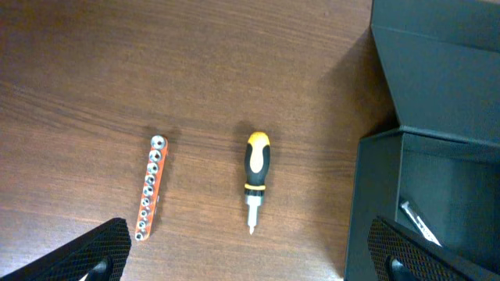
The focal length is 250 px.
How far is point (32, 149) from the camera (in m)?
0.299
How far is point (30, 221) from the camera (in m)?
0.289
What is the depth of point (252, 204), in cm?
29.5
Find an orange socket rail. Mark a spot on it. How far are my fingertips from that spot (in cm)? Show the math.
Where the fingertips would meet: pixel (248, 230), depth ≈ 9.5 cm
Orange socket rail: pixel (158, 152), depth ≈ 29.3 cm
Ahead = object depth − fingertip depth = 29.3 − 9.5 = 19.8 cm
Right of the fingertips ≈ -10.5 cm
Down from the fingertips ≈ -2.0 cm
Total distance = √(ahead² + right² + down²) = √(19.8² + (-10.5)² + (-2.0)²) = 22.5 cm
